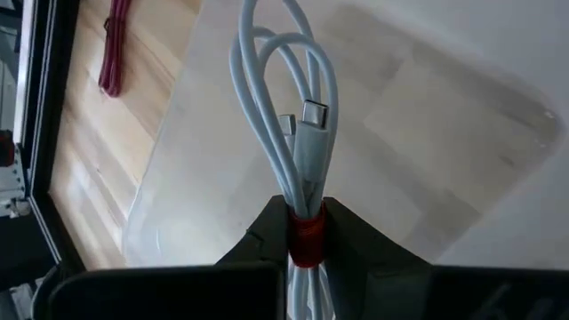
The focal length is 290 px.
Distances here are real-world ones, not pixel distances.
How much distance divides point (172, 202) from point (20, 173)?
0.367m

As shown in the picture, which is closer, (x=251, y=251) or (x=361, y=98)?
(x=251, y=251)

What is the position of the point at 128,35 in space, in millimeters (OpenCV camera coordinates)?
(-142, -114, 256)

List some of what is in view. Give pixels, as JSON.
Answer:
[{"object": "red band", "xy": [305, 237]}, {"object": "coiled white cable", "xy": [289, 116]}]

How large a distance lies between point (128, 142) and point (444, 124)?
0.269m

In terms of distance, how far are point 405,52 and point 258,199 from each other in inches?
4.58

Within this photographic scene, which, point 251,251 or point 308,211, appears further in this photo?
point 308,211

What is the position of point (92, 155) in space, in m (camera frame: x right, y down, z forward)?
(-0.223, -0.008, 0.328)

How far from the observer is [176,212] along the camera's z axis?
24.0cm

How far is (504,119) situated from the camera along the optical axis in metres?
0.107

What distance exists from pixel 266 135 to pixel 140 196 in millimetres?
229

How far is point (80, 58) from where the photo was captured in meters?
0.318

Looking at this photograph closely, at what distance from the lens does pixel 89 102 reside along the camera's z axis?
0.318 m

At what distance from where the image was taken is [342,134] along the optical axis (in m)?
0.146

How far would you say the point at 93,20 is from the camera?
290mm

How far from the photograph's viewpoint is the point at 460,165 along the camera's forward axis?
0.385 feet

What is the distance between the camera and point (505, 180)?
109mm

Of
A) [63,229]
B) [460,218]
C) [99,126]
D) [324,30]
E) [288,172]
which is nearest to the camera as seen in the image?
[288,172]
